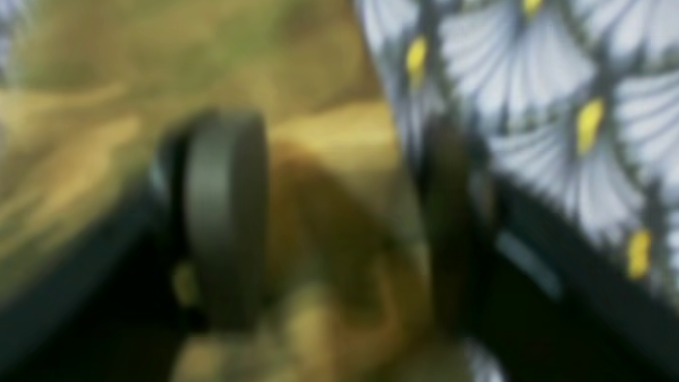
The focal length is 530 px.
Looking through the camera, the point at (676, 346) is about 0.058 meters away.
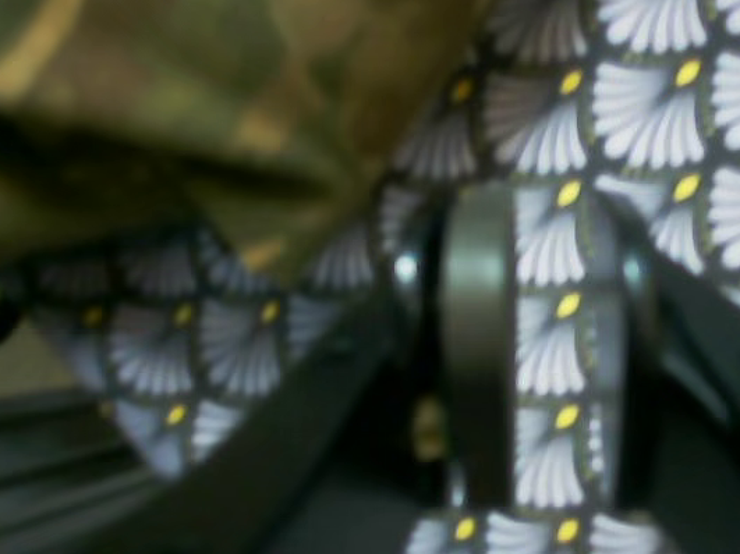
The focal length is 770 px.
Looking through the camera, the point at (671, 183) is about 0.164 meters away.
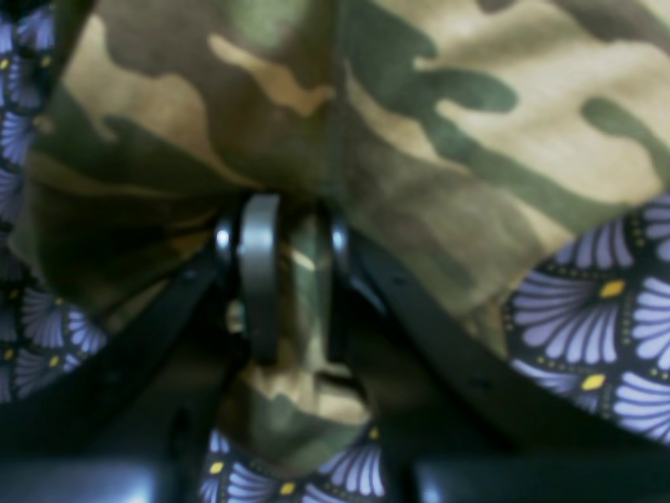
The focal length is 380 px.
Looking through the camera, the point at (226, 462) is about 0.128 meters away.
